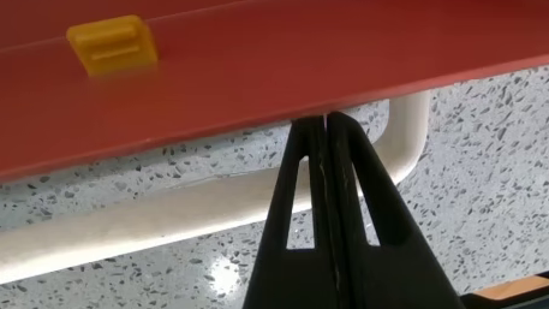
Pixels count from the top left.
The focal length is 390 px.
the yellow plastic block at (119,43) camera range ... 0.08m
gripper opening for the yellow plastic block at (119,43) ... 0.01m
